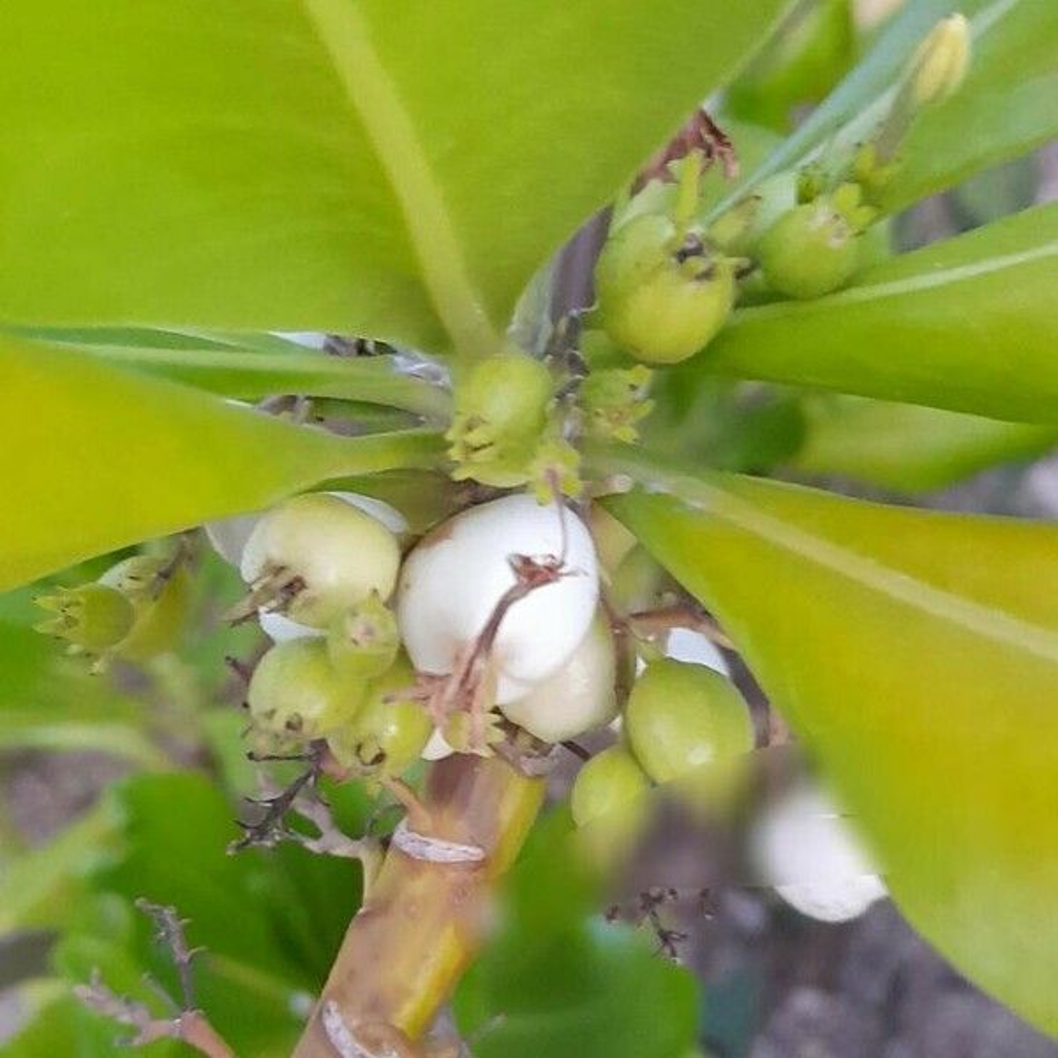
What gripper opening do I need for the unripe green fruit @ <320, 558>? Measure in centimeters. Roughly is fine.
1
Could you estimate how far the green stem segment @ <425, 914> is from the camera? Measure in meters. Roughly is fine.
0.17
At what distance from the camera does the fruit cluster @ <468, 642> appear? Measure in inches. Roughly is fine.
6
